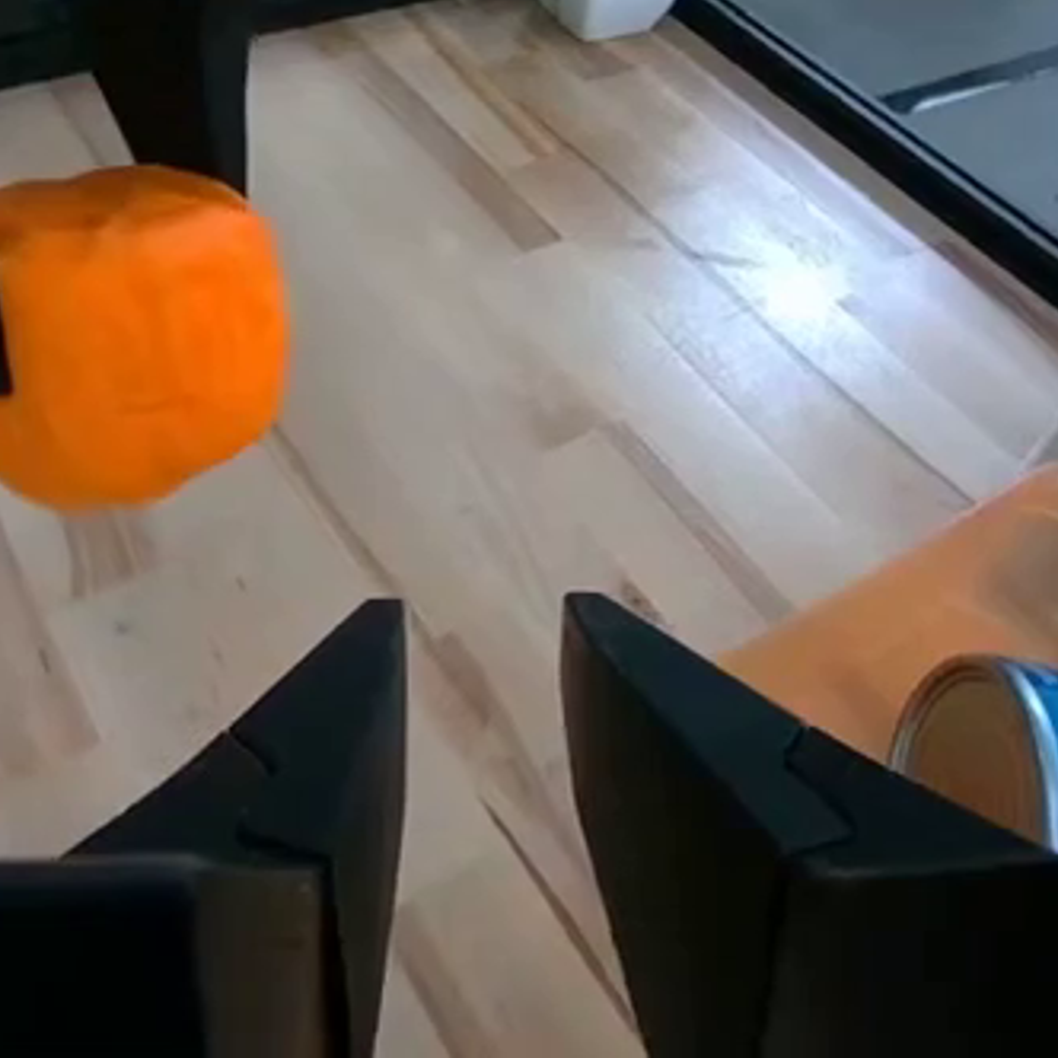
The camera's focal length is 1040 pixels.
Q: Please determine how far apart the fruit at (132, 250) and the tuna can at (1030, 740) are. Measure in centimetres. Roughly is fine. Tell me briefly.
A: The estimated distance from the tuna can at (1030, 740) to the fruit at (132, 250) is 22 cm.
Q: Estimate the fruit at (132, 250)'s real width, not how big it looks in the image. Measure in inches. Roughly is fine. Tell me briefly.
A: The fruit at (132, 250) has a width of 2 in.
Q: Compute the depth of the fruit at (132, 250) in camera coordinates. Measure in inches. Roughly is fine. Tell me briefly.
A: The range from the camera to the fruit at (132, 250) is 7 in.
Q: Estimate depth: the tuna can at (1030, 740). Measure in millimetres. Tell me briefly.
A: Seen from the camera, the tuna can at (1030, 740) lies at a depth of 237 mm.
